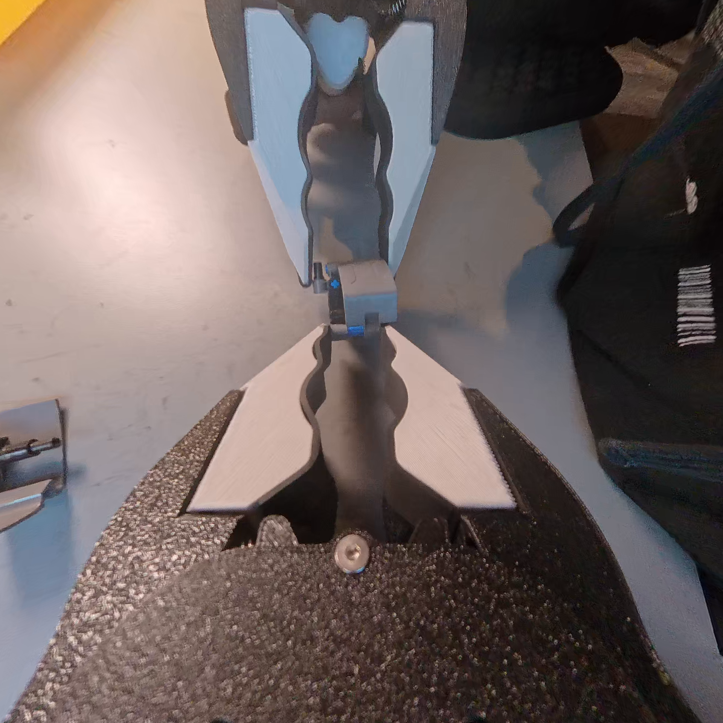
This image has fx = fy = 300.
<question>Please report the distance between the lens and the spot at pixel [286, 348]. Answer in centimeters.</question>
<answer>That's 16.2cm.</answer>
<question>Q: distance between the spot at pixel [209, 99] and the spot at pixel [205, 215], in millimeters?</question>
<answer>Roughly 102mm.</answer>
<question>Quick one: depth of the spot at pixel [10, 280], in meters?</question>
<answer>I'd say 0.158m.</answer>
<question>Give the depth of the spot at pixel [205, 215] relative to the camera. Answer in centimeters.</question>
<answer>Looks like 18.4cm.</answer>
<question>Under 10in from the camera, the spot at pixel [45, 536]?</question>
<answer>Yes</answer>
